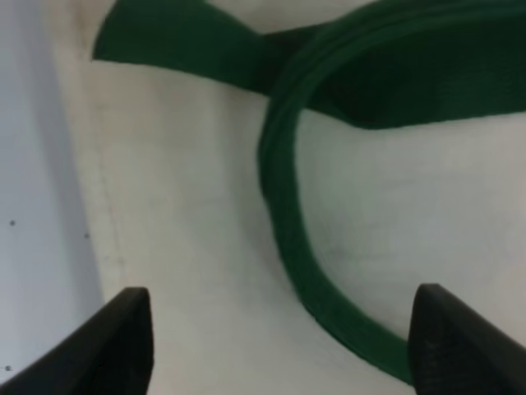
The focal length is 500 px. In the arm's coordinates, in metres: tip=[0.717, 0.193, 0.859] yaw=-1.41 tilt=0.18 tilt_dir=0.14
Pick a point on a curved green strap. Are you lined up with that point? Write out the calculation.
Curved green strap: at (283, 205)
Going straight down, the gripper lands at: (273, 219)
Offset right in the image: about 0.004 m
Offset up in the image: about 0.006 m
Image right, in the arm's axes = (cos(yaw), sin(yaw)) = (cos(-1.41), sin(-1.41)) = (0.160, -0.987)
Image up, in the arm's axes = (-sin(yaw), cos(yaw)) = (0.987, 0.160)
Move = offset right * image right + offset up * image up = 0.004 * (0.160, -0.987) + 0.006 * (0.987, 0.160) = (0.007, -0.003) m
New position = tip + move = (0.717, 0.193) + (0.007, -0.003) = (0.724, 0.190) m
Distance to move = sqrt(0.007^2 + (-0.003)^2) = 0.008 m
Lined up (within 0.02 m)? 0.008 < 0.02, so yes
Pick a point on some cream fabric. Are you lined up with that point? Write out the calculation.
Cream fabric: at (190, 205)
Going straight down, the gripper lands at: (273, 219)
Offset right in the image: about -0.037 m
Offset up in the image: about 0.006 m
Image right, in the arm's axes = (cos(yaw), sin(yaw)) = (cos(-1.41), sin(-1.41)) = (0.160, -0.987)
Image up, in the arm's axes = (-sin(yaw), cos(yaw)) = (0.987, 0.160)
Move = offset right * image right + offset up * image up = -0.037 * (0.160, -0.987) + 0.006 * (0.987, 0.160) = (0.000, 0.037) m
New position = tip + move = (0.717, 0.193) + (0.000, 0.037) = (0.717, 0.230) m
Distance to move = sqrt(0.000^2 + 0.037^2) = 0.037 m
Lined up (within 0.02 m)? 0.037 >= 0.02, so no
